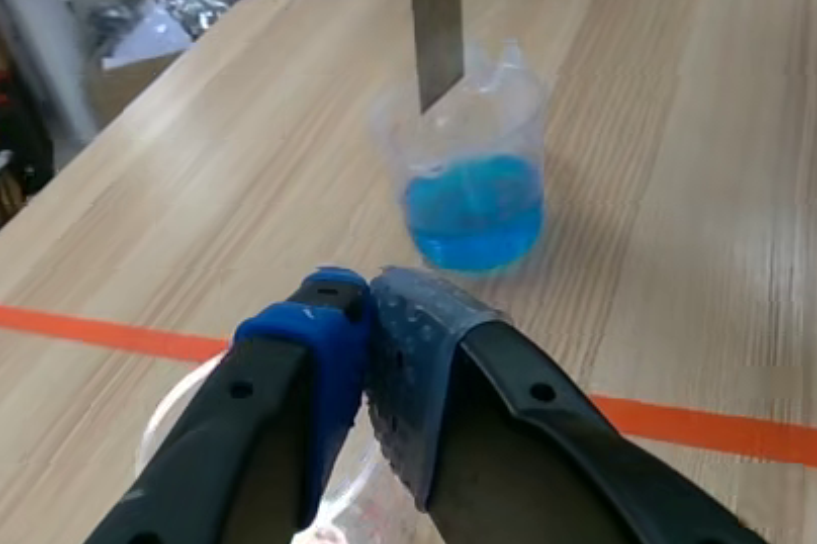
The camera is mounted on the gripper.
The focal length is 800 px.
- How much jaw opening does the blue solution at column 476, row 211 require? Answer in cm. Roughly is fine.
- 7 cm or so.
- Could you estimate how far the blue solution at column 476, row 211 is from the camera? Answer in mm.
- About 409 mm from the camera.
